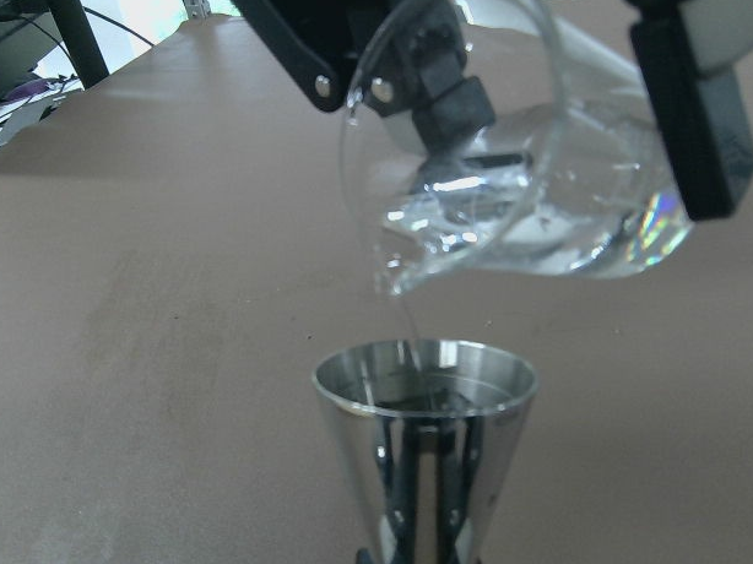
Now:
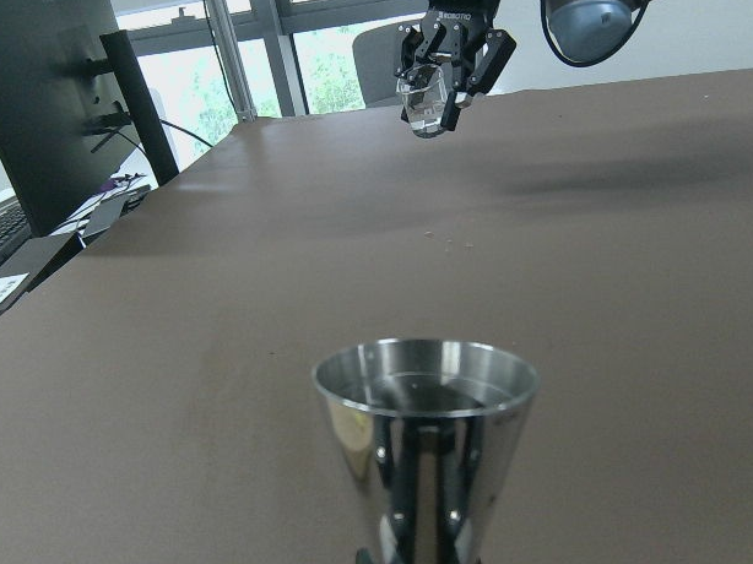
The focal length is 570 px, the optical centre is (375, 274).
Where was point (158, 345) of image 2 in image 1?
[38, 297]
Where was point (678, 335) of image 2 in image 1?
[701, 325]
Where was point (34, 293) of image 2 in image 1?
out of view
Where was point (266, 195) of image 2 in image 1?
[206, 108]
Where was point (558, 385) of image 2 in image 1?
[541, 389]
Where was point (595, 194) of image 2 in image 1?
hidden
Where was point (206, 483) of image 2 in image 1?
[58, 507]
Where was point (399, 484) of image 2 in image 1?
on the gripper
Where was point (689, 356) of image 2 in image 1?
[715, 356]
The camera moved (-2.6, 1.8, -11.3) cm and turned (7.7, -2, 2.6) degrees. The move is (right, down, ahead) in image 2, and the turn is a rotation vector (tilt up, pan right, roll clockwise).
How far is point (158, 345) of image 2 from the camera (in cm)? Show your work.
Match in image 1: (38, 297)
Lens distortion: small
Without the rotation = (38, 297) rotated by (-7.7, 2, -2.6) degrees = (62, 388)
Parallax in x = 62 − 158 = -96 px
Pixels from centre = 62 − 375 = -313 px
Depth = (focal length × move right − pixels from centre × move ahead) ÷ parallax = (570 × (-2.6) − (-313) × (-11.3)) ÷ (-96) = (-1482 − 3536.9) ÷ (-96) = -5018.9 ÷ (-96) = 52.3 cm
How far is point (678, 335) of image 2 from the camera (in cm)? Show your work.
Match in image 1: (701, 325)
Lens distortion: small
Without the rotation = (701, 325) rotated by (-7.7, 2, -2.6) degrees = (739, 389)
Parallax in x = 739 − 678 = 61 px
Pixels from centre = 739 − 375 = 364 px
Depth = (focal length × move right − pixels from centre × move ahead) ÷ parallax = (570 × (-2.6) − 364 × (-11.3)) ÷ 61 = (-1482 − (-4113.2)) ÷ 61 = 2631.2 ÷ 61 = 43.1 cm
